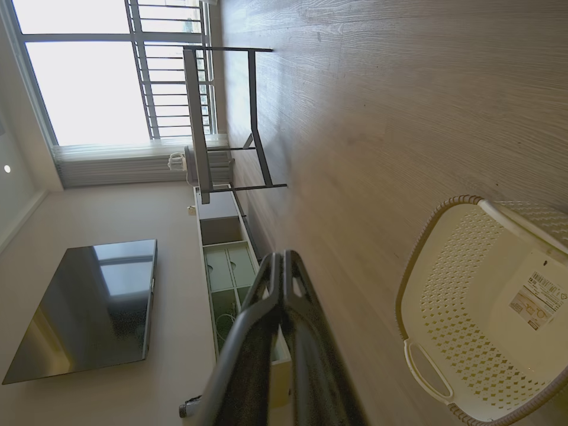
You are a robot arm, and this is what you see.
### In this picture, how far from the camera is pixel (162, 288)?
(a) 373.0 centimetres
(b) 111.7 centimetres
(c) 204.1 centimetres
(c)

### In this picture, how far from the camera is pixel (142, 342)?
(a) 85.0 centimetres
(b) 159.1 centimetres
(b)

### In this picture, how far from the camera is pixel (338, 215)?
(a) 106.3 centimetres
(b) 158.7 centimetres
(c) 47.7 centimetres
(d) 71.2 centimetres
(a)

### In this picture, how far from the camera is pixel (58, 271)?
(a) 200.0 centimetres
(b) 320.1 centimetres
(a)

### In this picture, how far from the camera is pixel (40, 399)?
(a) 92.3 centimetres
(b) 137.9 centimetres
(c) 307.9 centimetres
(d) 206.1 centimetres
(b)

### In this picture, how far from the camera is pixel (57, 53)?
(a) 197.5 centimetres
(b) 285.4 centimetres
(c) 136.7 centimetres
(b)

